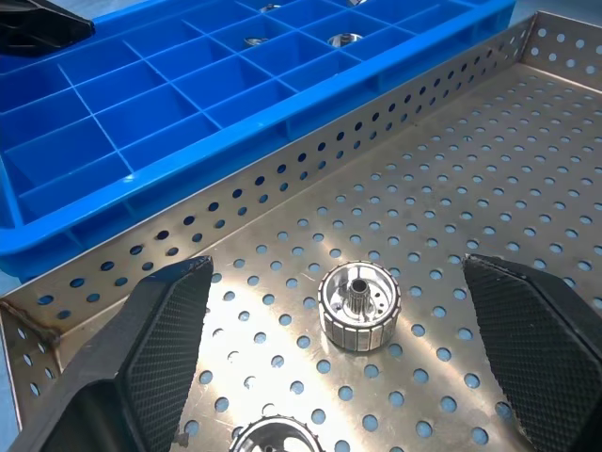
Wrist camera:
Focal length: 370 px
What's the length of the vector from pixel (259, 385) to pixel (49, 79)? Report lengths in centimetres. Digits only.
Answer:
31.9
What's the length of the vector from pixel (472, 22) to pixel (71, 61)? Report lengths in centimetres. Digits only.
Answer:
34.3
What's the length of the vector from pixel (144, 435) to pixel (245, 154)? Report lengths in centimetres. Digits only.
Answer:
18.0
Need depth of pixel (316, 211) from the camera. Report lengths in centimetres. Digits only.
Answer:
25.3
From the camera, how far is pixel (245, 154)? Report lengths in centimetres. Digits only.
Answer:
22.5
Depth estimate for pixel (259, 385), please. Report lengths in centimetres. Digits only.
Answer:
18.5
